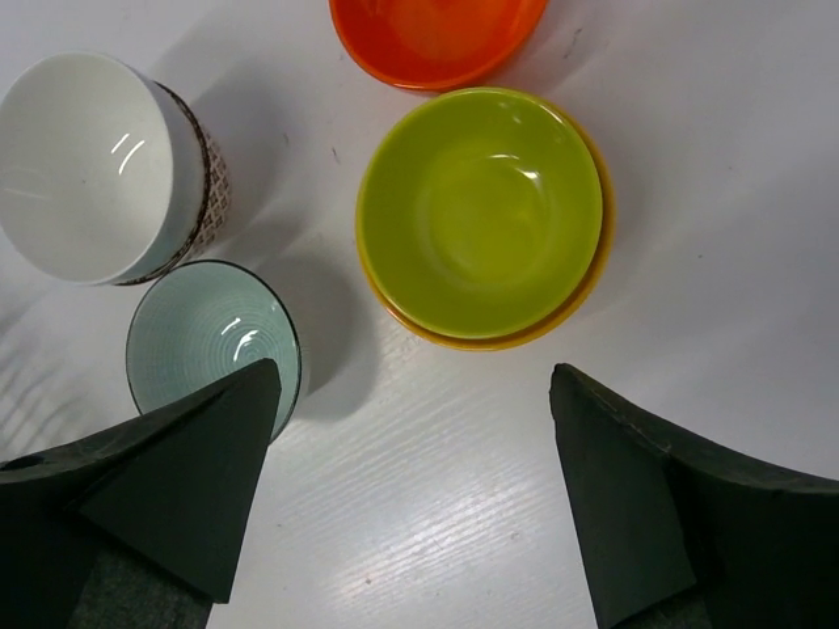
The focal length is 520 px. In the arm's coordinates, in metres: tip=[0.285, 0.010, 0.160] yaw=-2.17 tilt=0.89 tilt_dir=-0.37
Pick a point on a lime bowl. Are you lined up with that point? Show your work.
Lime bowl: pixel (485, 215)
Spot straight below the gripper: (479, 347)
Gap right in the image ≈ -0.003 m
Gap up in the image ≈ 0.067 m
Image right, in the arm's axes = (cos(yaw), sin(yaw)) = (cos(-2.17), sin(-2.17)) = (-0.564, -0.826)
Image up, in the arm's axes = (-sin(yaw), cos(yaw)) = (0.826, -0.564)
Move = gap right × image right + gap up × image up = -0.003 × (-0.564, -0.826) + 0.067 × (0.826, -0.564) = (0.057, -0.035) m
Goal = tip + move = (0.285, 0.010) + (0.057, -0.035) = (0.342, -0.025) m
Length of the move = √(0.057² + (-0.035)²) = 0.067 m
Lined up (within 0.02 m)? 0.067 ≥ 0.02, so no
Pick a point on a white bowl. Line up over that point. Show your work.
White bowl: pixel (102, 163)
Spot straight below the gripper: (479, 347)
Gap right in the image ≈ -0.215 m
Gap up in the image ≈ 0.102 m
Image right, in the arm's axes = (cos(yaw), sin(yaw)) = (cos(-2.17), sin(-2.17)) = (-0.564, -0.826)
Image up, in the arm's axes = (-sin(yaw), cos(yaw)) = (0.826, -0.564)
Move = gap right × image right + gap up × image up = -0.215 × (-0.564, -0.826) + 0.102 × (0.826, -0.564) = (0.206, 0.120) m
Goal = tip + move = (0.285, 0.010) + (0.206, 0.120) = (0.491, 0.130) m
Length of the move = √(0.206² + 0.120²) = 0.238 m
Lined up already (within 0.02 m)? 0.238 ≥ 0.02, so no
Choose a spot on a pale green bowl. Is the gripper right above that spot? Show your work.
Pale green bowl: pixel (211, 317)
Spot straight below the gripper: (479, 347)
Gap right in the image ≈ -0.160 m
Gap up in the image ≈ 0.013 m
Image right, in the arm's axes = (cos(yaw), sin(yaw)) = (cos(-2.17), sin(-2.17)) = (-0.564, -0.826)
Image up, in the arm's axes = (-sin(yaw), cos(yaw)) = (0.826, -0.564)
Move = gap right × image right + gap up × image up = -0.160 × (-0.564, -0.826) + 0.013 × (0.826, -0.564) = (0.101, 0.125) m
Goal = tip + move = (0.285, 0.010) + (0.101, 0.125) = (0.386, 0.135) m
Length of the move = √(0.101² + 0.125²) = 0.161 m
Lined up (within 0.02 m)? 0.161 ≥ 0.02, so no
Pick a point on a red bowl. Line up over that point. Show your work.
Red bowl: pixel (414, 45)
Spot straight below the gripper: (479, 347)
Gap right in the image ≈ -0.040 m
Gap up in the image ≈ 0.159 m
Image right, in the arm's axes = (cos(yaw), sin(yaw)) = (cos(-2.17), sin(-2.17)) = (-0.564, -0.826)
Image up, in the arm's axes = (-sin(yaw), cos(yaw)) = (0.826, -0.564)
Move = gap right × image right + gap up × image up = -0.040 × (-0.564, -0.826) + 0.159 × (0.826, -0.564) = (0.154, -0.057) m
Goal = tip + move = (0.285, 0.010) + (0.154, -0.057) = (0.439, -0.047) m
Length of the move = √(0.154² + (-0.057)²) = 0.164 m
Lined up already (within 0.02 m)? 0.164 ≥ 0.02, so no
